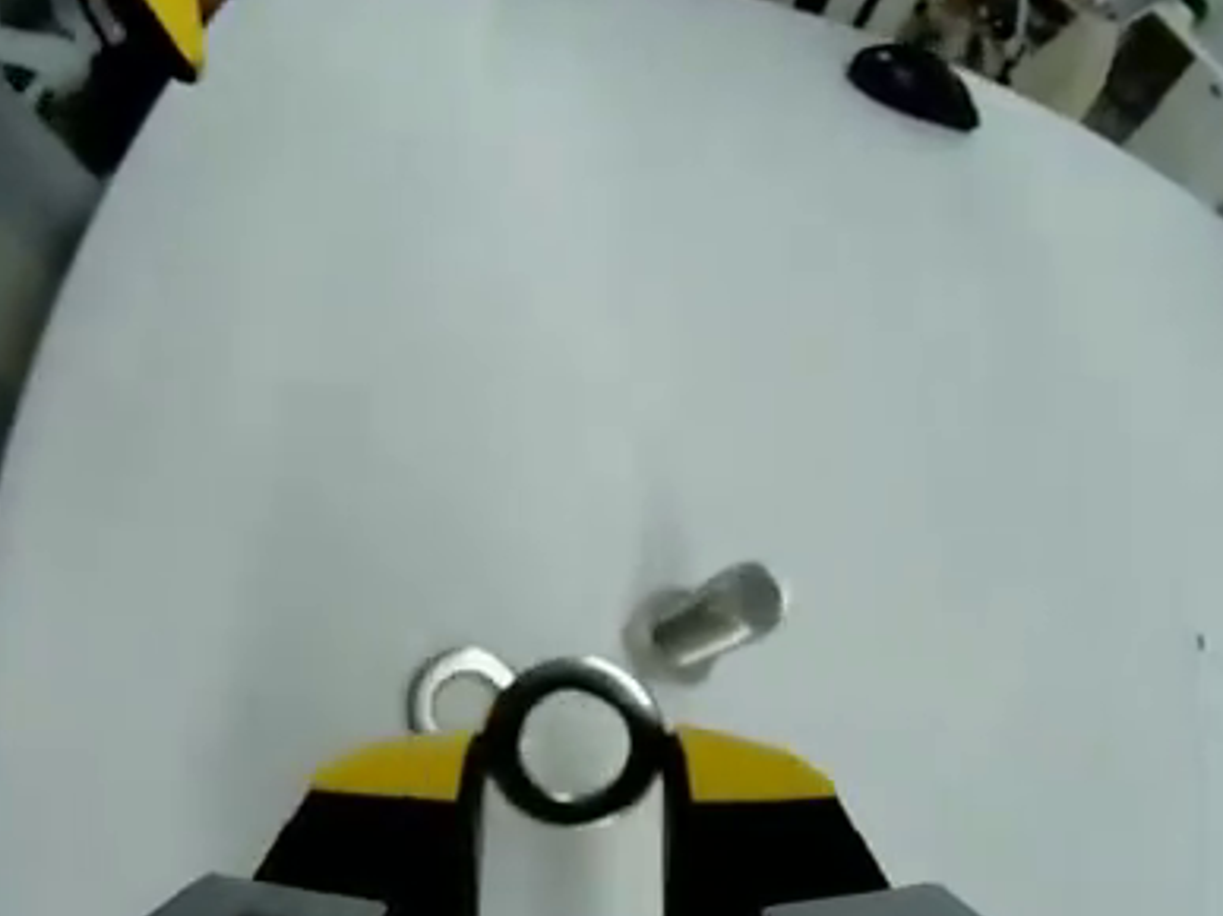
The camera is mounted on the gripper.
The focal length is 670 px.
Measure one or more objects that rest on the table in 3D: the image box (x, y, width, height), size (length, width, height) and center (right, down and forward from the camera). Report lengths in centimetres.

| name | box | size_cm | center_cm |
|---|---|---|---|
| silver metal bolt | [629, 562, 158, 117] | [2.8, 1.9, 6.6] | [2.4, 4.6, 18.0] |

